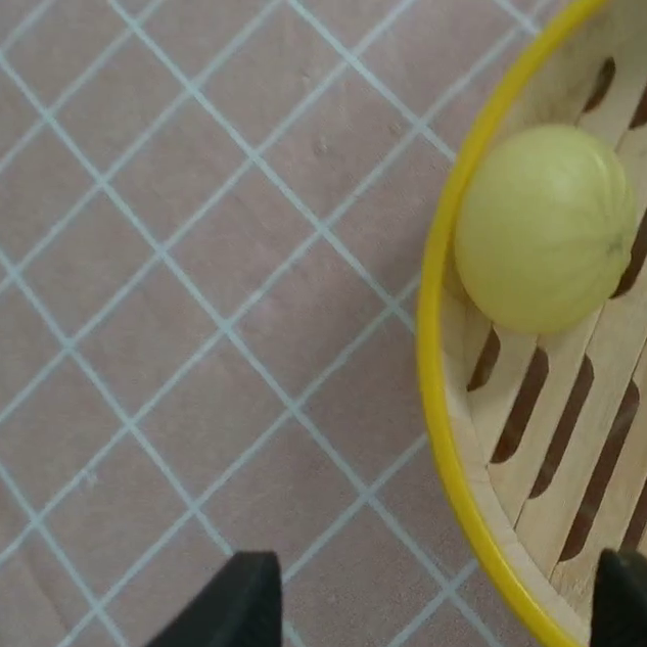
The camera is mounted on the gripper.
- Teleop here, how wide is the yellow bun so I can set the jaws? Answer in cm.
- 4.8 centimetres
